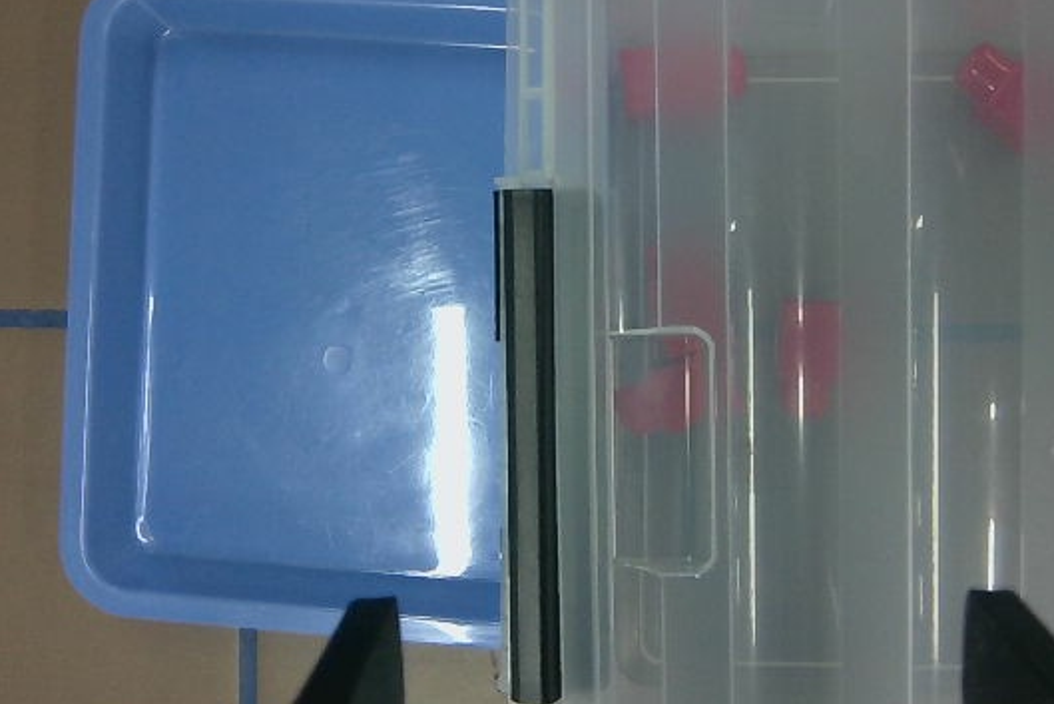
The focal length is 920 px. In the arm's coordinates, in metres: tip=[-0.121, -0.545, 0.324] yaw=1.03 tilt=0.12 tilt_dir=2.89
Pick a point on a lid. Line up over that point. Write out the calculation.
Lid: pixel (283, 407)
Going straight down, the gripper lands at: (656, 391)
Error right in the picture ≈ -0.198 m
Error up in the picture ≈ -0.006 m
Picture right, in the arm's axes = (cos(yaw), sin(yaw)) = (cos(1.03), sin(1.03)) = (0.515, 0.857)
Picture up, in the arm's axes = (-sin(yaw), cos(yaw)) = (-0.857, 0.515)
Move = error right × picture right + error up × picture up = -0.198 × (0.515, 0.857) + (-0.006) × (-0.857, 0.515) = (-0.097, -0.173) m
Goal = tip + move = (-0.121, -0.545) + (-0.097, -0.173) = (-0.218, -0.718) m
Distance to move = √((-0.097)² + (-0.173)²) = 0.198 m
Lined up already (within 0.02 m)? 0.198 ≥ 0.02, so no
